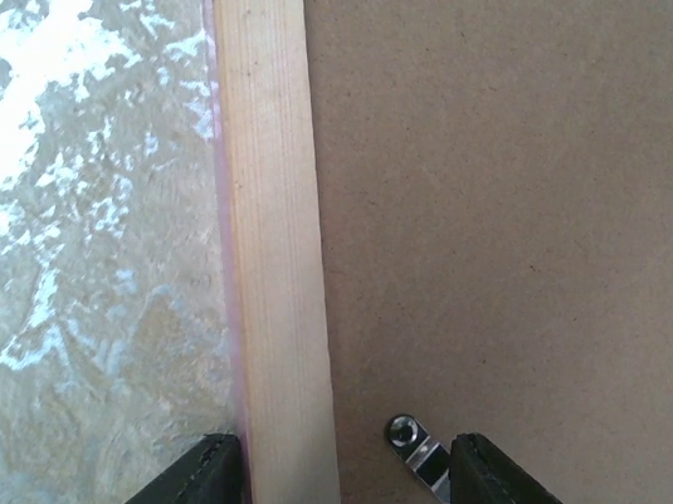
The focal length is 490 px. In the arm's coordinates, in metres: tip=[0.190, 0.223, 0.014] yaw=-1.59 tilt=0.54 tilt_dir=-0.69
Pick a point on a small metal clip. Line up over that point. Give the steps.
Small metal clip: at (423, 454)
Where the gripper would land: (334, 452)
Offset right in the image ≈ 0.020 m
Offset up in the image ≈ -0.004 m
Image right, in the arm's axes = (cos(yaw), sin(yaw)) = (cos(-1.59), sin(-1.59)) = (-0.019, -1.000)
Image up, in the arm's axes = (-sin(yaw), cos(yaw)) = (1.000, -0.019)
Move = offset right × image right + offset up × image up = 0.020 × (-0.019, -1.000) + (-0.004) × (1.000, -0.019) = (-0.004, -0.020) m
New position = tip + move = (0.190, 0.223) + (-0.004, -0.020) = (0.186, 0.203) m
Length of the move = √((-0.004)² + (-0.020)²) = 0.02040 m
Lined up before moving (within 0.02 m)? 0.02040 ≥ 0.02, so no
